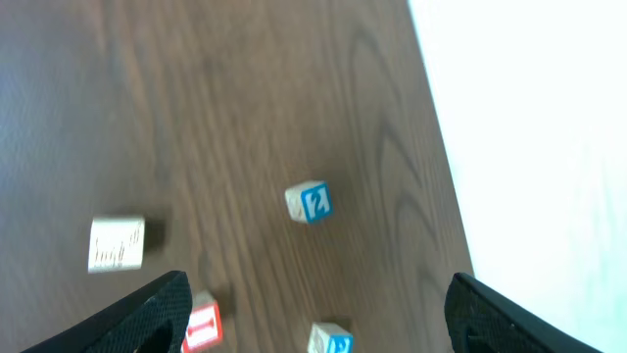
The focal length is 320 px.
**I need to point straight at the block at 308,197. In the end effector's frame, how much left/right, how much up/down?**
The gripper should go 0.6 centimetres left and 7.1 centimetres down.

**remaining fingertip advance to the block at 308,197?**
Looks like 17.9 centimetres.

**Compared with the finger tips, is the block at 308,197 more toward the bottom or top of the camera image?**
The block at 308,197 is closer to the top edge than the finger tips.

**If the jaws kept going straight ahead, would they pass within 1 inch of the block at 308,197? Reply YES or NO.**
NO

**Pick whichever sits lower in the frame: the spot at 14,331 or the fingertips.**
In the frame, the spot at 14,331 appears lower than the fingertips.

